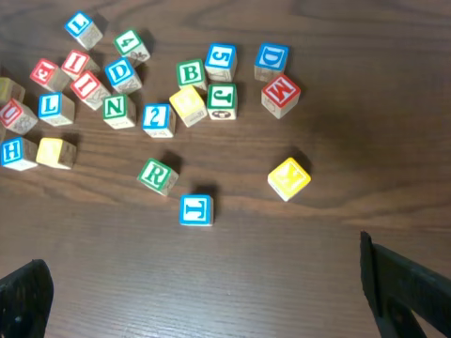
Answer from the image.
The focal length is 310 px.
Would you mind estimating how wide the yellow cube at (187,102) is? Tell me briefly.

3.1 cm or so.

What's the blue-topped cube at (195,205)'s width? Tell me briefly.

Something like 3.4 cm.

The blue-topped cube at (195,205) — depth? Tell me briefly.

31.0 cm.

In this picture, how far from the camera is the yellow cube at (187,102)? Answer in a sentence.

Its depth is about 33.9 cm.

